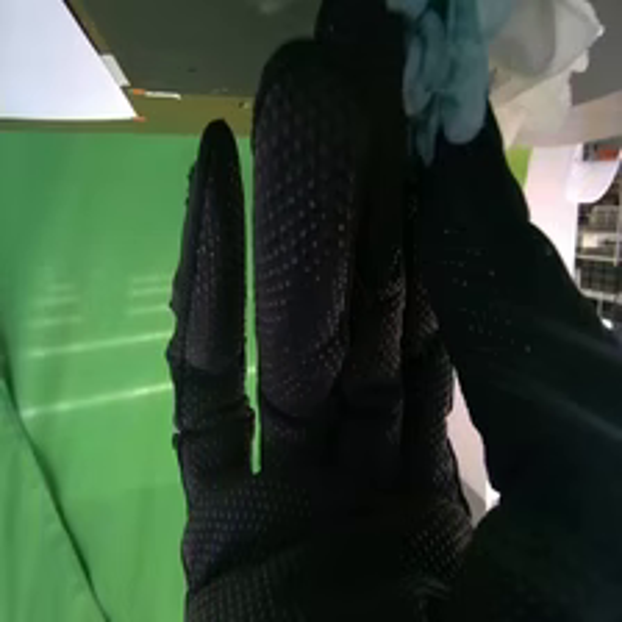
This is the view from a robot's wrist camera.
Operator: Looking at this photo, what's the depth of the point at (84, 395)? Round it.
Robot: 43in
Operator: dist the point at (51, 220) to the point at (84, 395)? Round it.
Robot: 14in
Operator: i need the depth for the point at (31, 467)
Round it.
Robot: 42in
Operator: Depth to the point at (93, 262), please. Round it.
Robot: 42in
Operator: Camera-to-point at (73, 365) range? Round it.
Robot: 42in
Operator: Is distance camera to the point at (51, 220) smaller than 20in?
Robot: no
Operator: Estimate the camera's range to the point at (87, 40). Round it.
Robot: 7in
